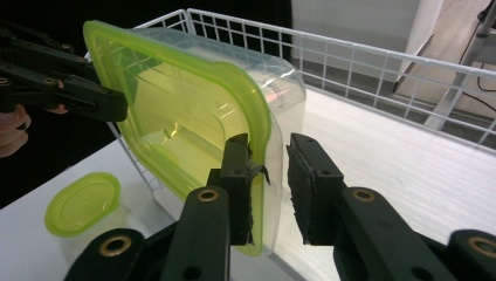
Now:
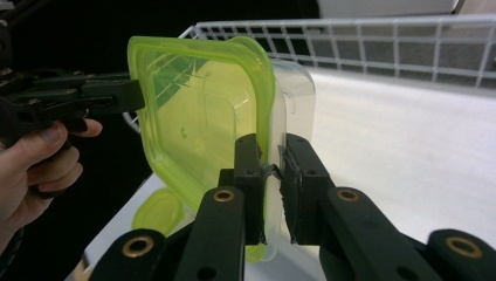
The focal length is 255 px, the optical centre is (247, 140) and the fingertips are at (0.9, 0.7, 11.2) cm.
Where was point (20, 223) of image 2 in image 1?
out of view
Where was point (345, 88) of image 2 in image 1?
[326, 106]
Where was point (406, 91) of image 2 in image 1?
[381, 120]
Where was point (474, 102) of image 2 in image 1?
[437, 140]
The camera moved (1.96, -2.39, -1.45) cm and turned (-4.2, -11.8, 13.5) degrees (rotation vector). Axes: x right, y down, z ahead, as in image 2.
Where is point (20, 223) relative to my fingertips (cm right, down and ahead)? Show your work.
In image 1: out of view, so can't triangulate
Estimated depth ≈ 23.6 cm
Right of the camera ≈ -21.2 cm
Down from the camera ≈ 7.7 cm
Offset = (right, down, depth) − fingertips = (-21.2, 7.7, 23.6) − (0.9, 0.7, 11.2) = (-22.1, 7.0, 12.4) cm
Between the fingers? no
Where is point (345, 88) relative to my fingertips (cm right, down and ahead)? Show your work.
In image 1: (326, 106)
Lens distortion: small
Without the rotation = (326, 106) rotated by (4.2, 11.8, -13.5) degrees = (376, 57)
Disparity in x = 376 − 345 = 31 px
Pixels from centre = 376 − 247 = 129 px
Depth = (focal length × move right − pixels from centre × move ahead) ÷ disparity = (255 × 1.96 − 129 × (-1.45)) ÷ 31 = (499.8 − (-187.05)) ÷ 31 = 686.85 ÷ 31 = 22.2 cm
Right of the camera = (x − centre x) × depth ÷ focal length = (345 − 247) × 22.2 ÷ 255 = 8.5 cm
Down from the camera = (y − centre y) × depth ÷ focal length = (88 − 140) × 22.2 ÷ 255 = -4.5 cm
Offset = (right, down, depth) − fingertips = (8.5, -4.5, 22.2) − (0.9, 0.7, 11.2) = (7.6, -5.2, 11.0) cm
Between the fingers? no
